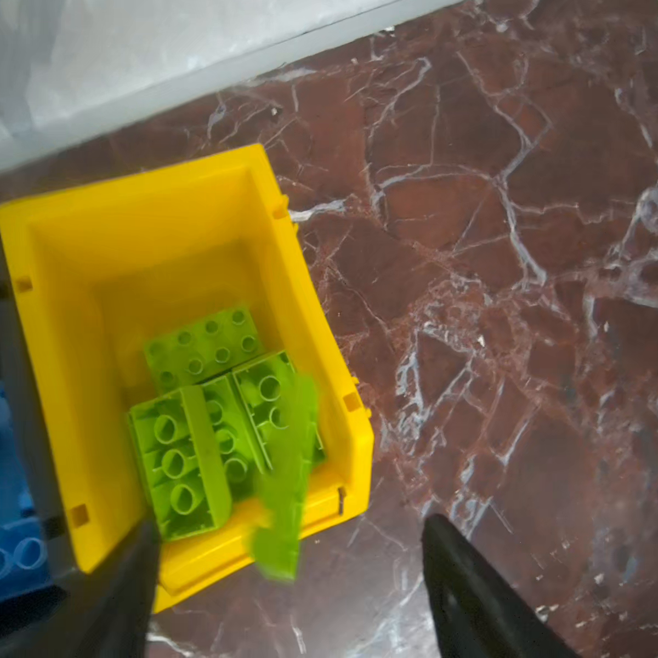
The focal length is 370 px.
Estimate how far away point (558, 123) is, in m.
0.308
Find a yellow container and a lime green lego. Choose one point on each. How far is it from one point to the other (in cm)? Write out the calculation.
Yellow container: pixel (131, 254), depth ≈ 20.9 cm
Lime green lego: pixel (182, 467), depth ≈ 18.7 cm
Offset across the image ≈ 11.1 cm
Depth offset = 20.9 − 18.7 = 2.2 cm
Distance = √(offset across the image² + depth offset²) = √(11.1² + 2.2²) = 11.3 cm
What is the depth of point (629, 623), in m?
0.235
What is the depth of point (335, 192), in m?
0.268
